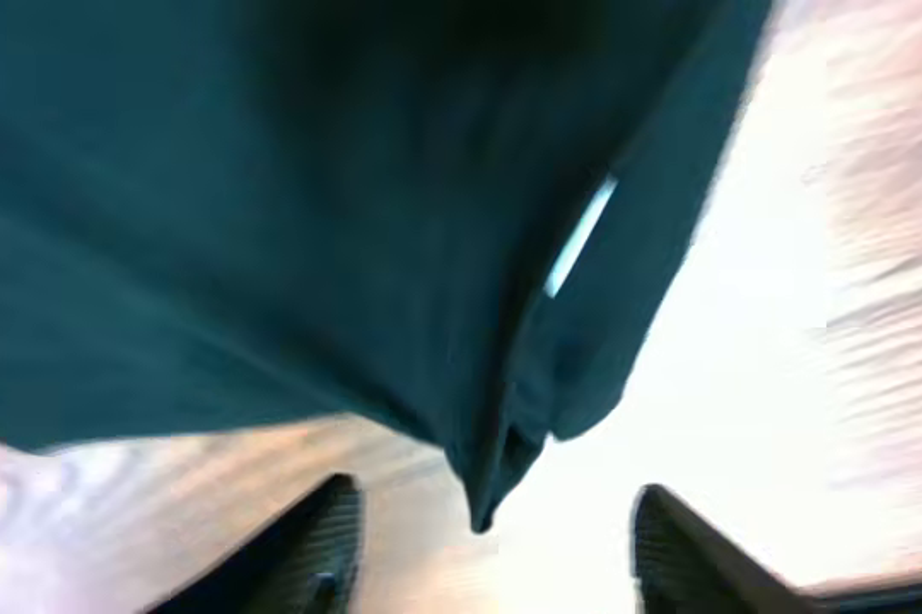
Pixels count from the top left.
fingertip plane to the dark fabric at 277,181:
8 cm
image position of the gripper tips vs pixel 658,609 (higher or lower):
higher
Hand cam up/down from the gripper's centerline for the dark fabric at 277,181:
up
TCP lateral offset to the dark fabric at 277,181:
left by 6 cm
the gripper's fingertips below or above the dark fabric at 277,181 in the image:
below
